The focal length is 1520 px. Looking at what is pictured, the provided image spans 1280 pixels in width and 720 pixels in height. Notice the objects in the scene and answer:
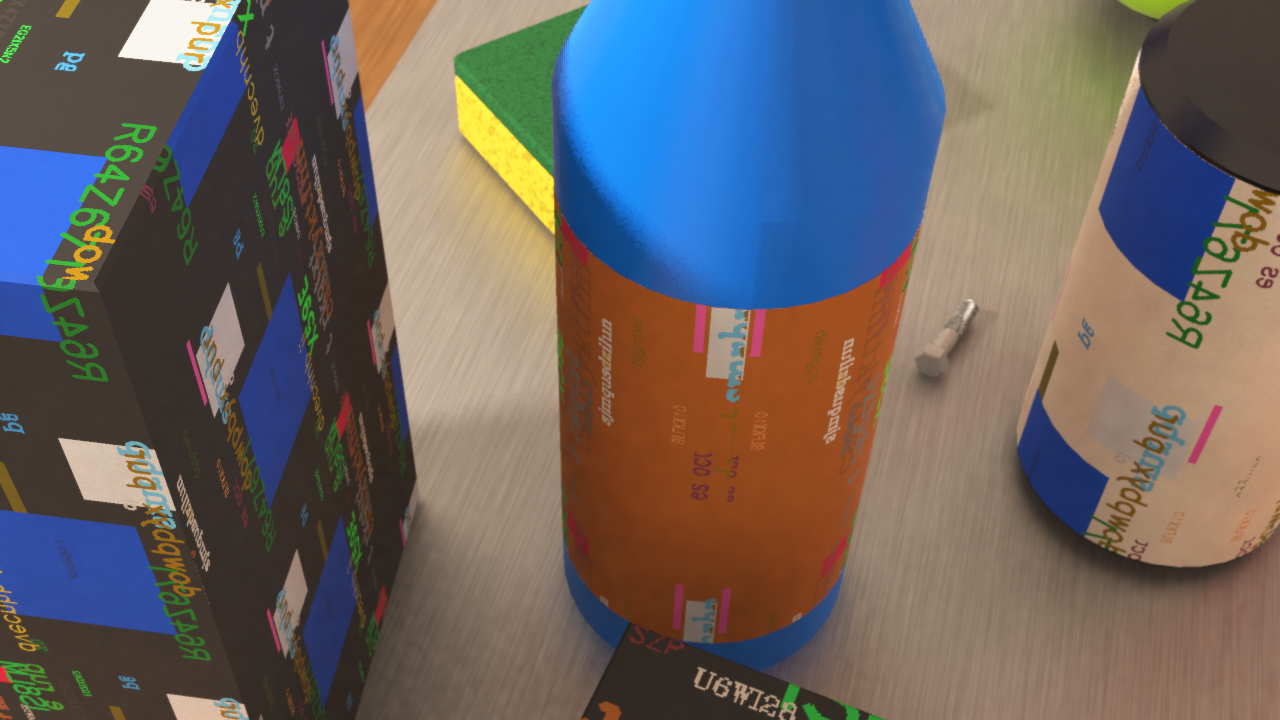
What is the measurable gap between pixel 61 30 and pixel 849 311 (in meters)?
0.129

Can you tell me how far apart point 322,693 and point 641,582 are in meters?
0.067

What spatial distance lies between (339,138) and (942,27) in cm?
28.6

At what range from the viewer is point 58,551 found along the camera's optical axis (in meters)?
0.218

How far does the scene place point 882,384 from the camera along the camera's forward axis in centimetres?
28.8

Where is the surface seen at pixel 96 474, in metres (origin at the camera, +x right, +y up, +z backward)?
(-0.072, -0.015, -0.202)

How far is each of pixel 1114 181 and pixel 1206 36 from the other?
3.2 cm

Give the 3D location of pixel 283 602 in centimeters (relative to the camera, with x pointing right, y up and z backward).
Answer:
(-6.2, -4.2, -26.2)

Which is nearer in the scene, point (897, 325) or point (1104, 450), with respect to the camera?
point (897, 325)

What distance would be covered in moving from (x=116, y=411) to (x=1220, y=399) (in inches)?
8.59

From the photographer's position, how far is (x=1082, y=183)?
1.465ft

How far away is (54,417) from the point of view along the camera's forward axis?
194 mm

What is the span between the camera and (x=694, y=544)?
297 mm

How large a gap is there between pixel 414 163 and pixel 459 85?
0.027 m

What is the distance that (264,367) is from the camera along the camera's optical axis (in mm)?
237

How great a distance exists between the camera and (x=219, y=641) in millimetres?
232

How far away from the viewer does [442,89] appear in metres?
0.468

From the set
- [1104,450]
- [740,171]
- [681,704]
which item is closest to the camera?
[740,171]

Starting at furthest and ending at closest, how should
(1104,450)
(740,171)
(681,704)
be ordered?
(1104,450) → (681,704) → (740,171)

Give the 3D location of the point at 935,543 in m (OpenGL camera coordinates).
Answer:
(0.070, -0.044, -0.360)

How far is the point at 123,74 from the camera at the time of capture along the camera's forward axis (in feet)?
0.654

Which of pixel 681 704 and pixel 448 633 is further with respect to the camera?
pixel 448 633
